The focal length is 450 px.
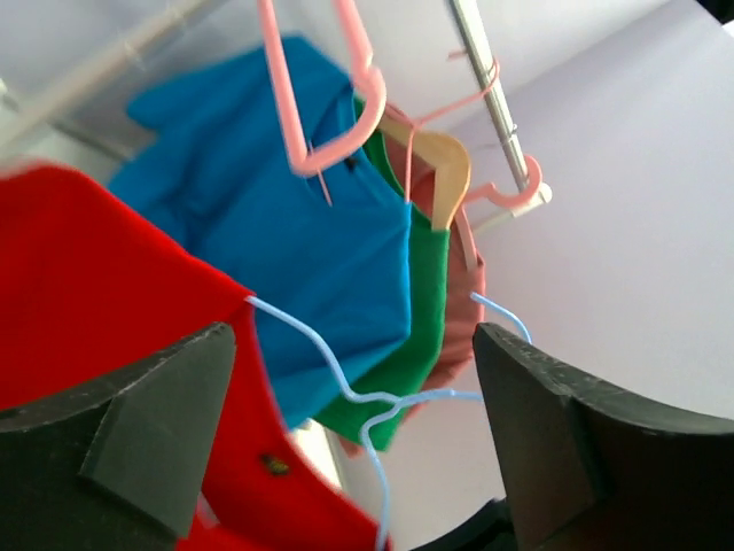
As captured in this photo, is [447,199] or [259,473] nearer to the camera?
[259,473]

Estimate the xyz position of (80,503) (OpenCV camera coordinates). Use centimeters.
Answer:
(-4.7, 3.6, 7.2)

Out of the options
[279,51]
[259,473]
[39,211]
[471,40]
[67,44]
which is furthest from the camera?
[67,44]

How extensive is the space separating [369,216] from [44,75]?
459 mm

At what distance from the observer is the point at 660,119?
763 millimetres

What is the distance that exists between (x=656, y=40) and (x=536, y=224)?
38.7 centimetres

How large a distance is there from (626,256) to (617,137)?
0.710 feet

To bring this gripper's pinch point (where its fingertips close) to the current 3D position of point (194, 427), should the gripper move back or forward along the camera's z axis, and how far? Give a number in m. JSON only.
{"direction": "back", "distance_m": 0.034}

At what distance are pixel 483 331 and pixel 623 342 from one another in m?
0.697

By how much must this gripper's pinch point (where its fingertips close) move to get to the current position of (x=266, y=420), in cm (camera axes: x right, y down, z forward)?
(-5.7, 6.8, 12.2)

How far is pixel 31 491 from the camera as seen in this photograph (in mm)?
62

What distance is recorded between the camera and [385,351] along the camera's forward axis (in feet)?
1.458

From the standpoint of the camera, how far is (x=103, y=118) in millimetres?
632

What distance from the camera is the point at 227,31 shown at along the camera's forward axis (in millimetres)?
584

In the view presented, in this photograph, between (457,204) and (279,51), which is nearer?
(279,51)

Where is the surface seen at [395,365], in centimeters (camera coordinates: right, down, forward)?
(3.0, 10.2, 54.8)

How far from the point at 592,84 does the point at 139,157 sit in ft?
2.534

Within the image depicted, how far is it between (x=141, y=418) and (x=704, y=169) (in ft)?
2.934

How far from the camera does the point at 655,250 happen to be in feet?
2.394

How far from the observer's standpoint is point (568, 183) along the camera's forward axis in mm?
799

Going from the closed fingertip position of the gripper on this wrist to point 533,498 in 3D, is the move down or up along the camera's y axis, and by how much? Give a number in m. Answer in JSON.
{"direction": "down", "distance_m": 0.032}

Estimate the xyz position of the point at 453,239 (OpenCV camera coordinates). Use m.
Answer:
(0.118, -0.060, 0.636)

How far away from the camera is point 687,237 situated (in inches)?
28.18

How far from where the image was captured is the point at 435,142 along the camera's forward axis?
0.553 m

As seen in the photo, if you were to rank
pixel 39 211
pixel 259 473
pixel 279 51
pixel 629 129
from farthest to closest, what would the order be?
pixel 629 129 → pixel 279 51 → pixel 259 473 → pixel 39 211

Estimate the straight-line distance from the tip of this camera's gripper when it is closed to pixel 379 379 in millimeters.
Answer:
413

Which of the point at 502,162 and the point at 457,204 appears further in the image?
the point at 502,162
